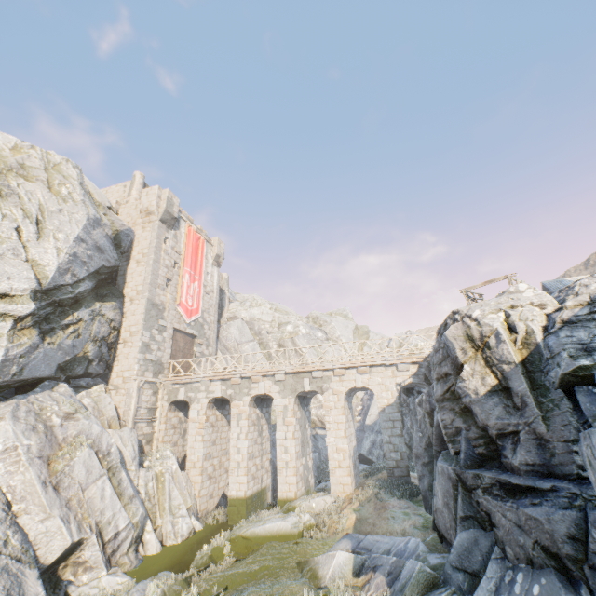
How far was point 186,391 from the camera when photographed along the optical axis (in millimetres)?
20188

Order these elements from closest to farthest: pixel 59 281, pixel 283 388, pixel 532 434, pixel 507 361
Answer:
1. pixel 532 434
2. pixel 507 361
3. pixel 59 281
4. pixel 283 388

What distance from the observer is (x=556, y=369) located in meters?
6.23

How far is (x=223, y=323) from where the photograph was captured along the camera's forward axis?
33.7m

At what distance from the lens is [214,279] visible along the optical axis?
29.9m

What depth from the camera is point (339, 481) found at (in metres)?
15.8

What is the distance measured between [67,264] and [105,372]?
725 cm

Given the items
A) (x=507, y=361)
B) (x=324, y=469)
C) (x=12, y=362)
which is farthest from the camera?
(x=324, y=469)

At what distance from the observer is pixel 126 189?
95.8 ft

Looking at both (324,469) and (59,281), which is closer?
(59,281)

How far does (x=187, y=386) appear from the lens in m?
20.3

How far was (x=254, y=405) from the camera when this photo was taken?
19531 mm

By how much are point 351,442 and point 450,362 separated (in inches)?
418

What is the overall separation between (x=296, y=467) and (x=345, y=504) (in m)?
3.47

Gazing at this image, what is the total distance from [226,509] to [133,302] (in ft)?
48.8

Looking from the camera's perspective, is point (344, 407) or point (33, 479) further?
point (344, 407)

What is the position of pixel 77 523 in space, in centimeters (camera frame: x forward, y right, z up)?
(1134, -838, -859)

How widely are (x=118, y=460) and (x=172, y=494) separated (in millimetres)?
3999

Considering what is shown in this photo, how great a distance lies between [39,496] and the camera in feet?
35.2

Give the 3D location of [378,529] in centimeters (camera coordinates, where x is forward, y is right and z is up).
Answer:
(1091, 295, -848)

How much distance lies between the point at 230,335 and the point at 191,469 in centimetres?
1602

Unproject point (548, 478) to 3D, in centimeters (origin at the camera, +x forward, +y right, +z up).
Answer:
(633, 531, -383)

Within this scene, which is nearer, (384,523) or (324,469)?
(384,523)
